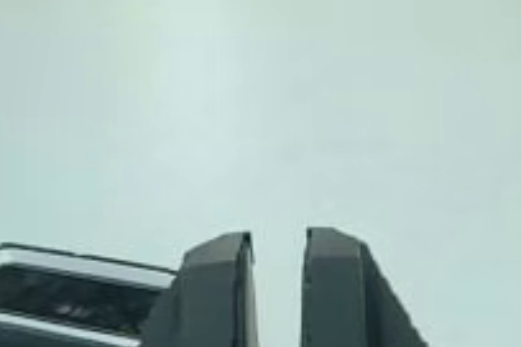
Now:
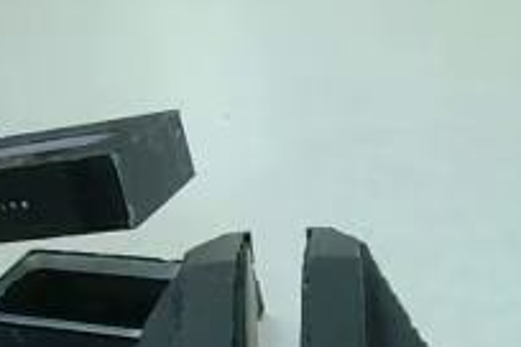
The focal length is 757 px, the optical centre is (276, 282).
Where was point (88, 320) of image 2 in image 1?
[57, 320]
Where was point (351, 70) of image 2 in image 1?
[332, 74]
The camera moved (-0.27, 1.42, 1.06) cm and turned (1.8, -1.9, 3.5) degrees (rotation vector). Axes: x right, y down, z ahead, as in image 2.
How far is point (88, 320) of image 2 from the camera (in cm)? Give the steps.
Match in image 1: (57, 320)
Lens distortion: small
Without the rotation = (57, 320) rotated by (-1.8, 1.9, -3.5) degrees = (87, 356)
Parallax in y = 356 − 320 = 36 px
Pixels from centre = 356 − 282 = 74 px
Depth = (focal length × move down − pixels from centre × move ahead) / parallax = (757 × 1.42 − 74 × 1.06) / 36 = (1074.94 − 78.44) / 36 = 996.5 / 36 = 27.7 cm
